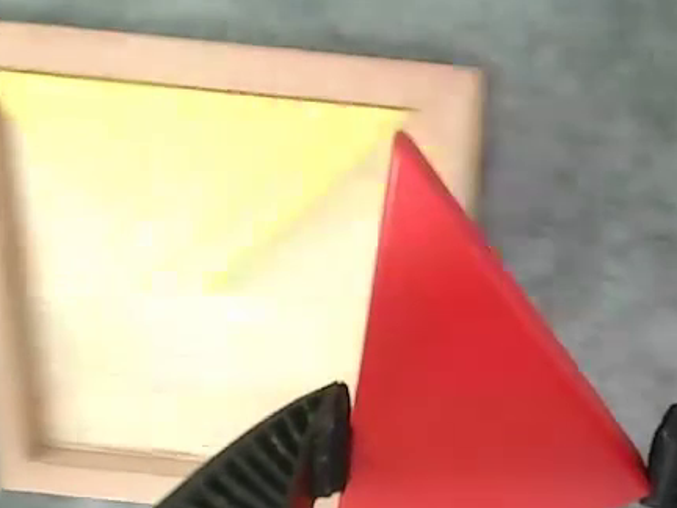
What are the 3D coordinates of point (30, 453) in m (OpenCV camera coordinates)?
(-0.086, 0.056, 0.207)

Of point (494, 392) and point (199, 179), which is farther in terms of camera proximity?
point (199, 179)

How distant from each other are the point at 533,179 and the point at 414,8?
1.96 inches

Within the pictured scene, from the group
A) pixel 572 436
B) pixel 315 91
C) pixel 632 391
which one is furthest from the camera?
pixel 632 391

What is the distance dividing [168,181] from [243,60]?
0.120ft

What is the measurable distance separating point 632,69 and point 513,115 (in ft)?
0.096

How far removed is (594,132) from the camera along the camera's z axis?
171 millimetres

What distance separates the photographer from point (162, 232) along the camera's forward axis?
187 mm

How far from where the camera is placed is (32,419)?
0.206 m

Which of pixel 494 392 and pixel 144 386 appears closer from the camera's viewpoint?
pixel 494 392

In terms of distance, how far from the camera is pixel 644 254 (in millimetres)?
177

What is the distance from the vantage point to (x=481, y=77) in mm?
161

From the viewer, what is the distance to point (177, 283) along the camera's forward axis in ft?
0.630

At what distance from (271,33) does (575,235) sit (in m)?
0.090

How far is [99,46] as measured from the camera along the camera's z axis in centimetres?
17.0

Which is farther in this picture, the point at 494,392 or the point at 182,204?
the point at 182,204

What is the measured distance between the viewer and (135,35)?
0.171m

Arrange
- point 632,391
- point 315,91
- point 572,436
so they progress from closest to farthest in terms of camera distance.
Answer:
point 572,436
point 315,91
point 632,391

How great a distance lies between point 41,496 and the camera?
0.726 ft

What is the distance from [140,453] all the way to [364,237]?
9.2cm

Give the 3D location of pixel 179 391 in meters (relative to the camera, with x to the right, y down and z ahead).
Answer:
(-0.044, 0.038, 0.202)

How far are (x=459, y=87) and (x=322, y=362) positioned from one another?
0.081 metres

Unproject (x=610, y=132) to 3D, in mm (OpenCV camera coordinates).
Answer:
(66, -30, 170)
